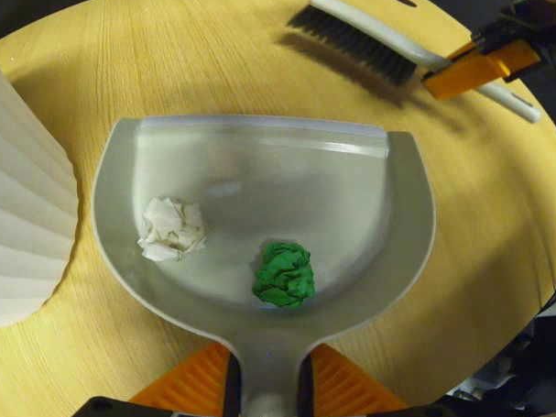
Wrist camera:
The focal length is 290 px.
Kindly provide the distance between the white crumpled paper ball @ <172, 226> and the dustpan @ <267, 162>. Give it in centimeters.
6.8 centimeters.

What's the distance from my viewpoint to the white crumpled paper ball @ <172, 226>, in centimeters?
15.3 centimeters.

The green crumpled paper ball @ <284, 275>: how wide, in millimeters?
31 millimeters.

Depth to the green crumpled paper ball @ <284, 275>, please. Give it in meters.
0.151 meters.

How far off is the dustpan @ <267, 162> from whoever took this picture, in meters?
0.168 meters.

